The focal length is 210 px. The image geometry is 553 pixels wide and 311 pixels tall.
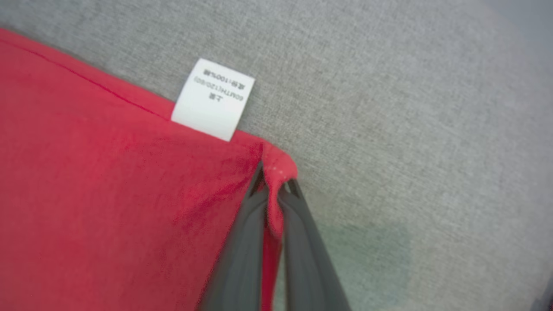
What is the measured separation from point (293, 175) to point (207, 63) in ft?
0.200

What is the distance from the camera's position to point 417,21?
0.110 m

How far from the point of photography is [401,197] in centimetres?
10.6

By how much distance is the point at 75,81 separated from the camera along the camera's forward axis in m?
0.082

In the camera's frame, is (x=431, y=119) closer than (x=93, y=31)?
No

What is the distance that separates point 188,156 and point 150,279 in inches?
2.11

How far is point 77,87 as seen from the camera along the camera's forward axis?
8.2 centimetres

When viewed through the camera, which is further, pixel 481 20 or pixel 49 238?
pixel 481 20

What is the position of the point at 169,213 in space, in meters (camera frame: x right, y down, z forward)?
(-0.044, 0.025, 0.087)

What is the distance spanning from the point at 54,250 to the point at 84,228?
1.5 cm

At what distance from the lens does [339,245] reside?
101 mm

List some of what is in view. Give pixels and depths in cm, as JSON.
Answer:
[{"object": "care label", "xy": [212, 99], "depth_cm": 8.9}]

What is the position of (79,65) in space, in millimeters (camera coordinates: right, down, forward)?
(-80, -35, 82)

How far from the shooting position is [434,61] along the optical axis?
111 mm

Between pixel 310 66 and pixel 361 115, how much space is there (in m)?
0.035

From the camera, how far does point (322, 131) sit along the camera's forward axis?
10.0 cm

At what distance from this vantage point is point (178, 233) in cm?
8.8

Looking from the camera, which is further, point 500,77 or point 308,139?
point 500,77
